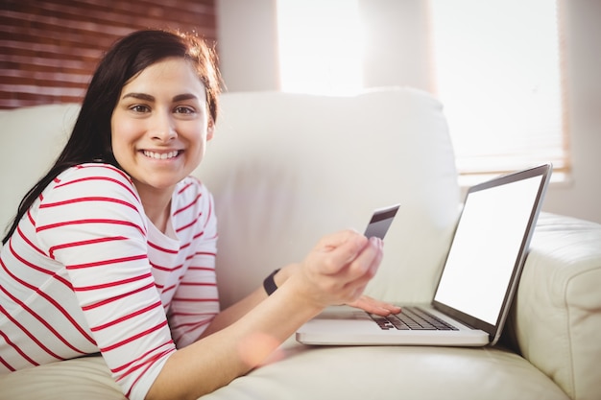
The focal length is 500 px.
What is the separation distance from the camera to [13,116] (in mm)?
1297

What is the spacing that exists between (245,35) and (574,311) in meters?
2.97

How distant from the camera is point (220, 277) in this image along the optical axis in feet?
3.96

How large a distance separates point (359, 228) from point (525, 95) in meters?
1.97

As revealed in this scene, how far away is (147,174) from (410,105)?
0.68 m

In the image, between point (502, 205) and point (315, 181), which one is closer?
point (502, 205)

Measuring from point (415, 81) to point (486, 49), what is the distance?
414 mm

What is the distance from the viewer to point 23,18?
258 centimetres

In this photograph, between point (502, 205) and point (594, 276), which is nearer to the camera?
point (594, 276)

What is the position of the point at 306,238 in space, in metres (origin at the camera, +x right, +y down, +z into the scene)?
(0.01, 0.09, 1.17)

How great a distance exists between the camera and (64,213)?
0.75m

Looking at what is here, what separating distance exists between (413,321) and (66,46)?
2.57 metres

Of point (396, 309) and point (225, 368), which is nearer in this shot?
point (225, 368)

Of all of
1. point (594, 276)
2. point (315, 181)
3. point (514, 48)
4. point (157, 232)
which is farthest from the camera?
point (514, 48)

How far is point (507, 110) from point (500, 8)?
0.55 m

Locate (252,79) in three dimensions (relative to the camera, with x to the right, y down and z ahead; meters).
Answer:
(-0.32, -0.80, 3.26)

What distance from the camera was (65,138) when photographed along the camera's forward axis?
4.04 ft

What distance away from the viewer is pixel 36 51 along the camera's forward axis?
8.58 ft

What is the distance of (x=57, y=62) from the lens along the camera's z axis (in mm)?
2678

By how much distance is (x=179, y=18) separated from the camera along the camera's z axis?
3057mm

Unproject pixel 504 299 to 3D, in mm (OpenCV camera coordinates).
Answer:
(318, 156, 772)

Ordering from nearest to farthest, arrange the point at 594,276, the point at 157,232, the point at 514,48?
the point at 594,276, the point at 157,232, the point at 514,48

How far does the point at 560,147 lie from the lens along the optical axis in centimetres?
265
